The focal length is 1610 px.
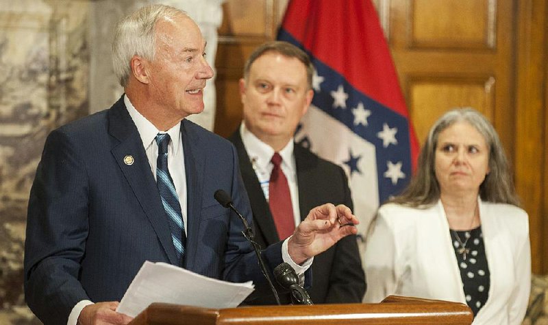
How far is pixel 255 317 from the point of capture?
3374 mm

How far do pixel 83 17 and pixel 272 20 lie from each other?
1.51 m

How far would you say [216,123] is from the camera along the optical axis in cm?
918

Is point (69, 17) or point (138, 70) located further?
point (69, 17)

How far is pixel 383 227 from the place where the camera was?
728 centimetres

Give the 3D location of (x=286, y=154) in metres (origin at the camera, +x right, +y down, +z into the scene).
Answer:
(0.06, -0.03, 7.15)

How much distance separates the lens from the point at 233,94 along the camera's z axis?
30.4 ft

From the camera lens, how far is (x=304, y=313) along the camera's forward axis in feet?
11.3

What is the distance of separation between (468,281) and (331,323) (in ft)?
12.2

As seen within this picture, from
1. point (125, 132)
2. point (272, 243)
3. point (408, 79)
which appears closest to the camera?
point (125, 132)

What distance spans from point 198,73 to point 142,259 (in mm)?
614

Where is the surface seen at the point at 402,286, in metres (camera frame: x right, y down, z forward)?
(0.57, 0.55, 7.19)

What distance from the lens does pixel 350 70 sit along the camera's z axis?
879 centimetres

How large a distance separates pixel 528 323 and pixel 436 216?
120 cm

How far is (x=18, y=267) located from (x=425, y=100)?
3.01 metres

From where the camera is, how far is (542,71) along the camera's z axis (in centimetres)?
989

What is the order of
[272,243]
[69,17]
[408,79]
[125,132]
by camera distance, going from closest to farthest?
[125,132] → [272,243] → [69,17] → [408,79]

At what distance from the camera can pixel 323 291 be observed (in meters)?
6.73

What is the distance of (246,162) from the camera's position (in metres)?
6.88

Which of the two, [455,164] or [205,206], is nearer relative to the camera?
[205,206]

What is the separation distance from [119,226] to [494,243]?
3187 millimetres

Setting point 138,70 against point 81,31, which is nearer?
point 138,70

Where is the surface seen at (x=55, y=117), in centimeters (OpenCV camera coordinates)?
(-110, -23, 811)
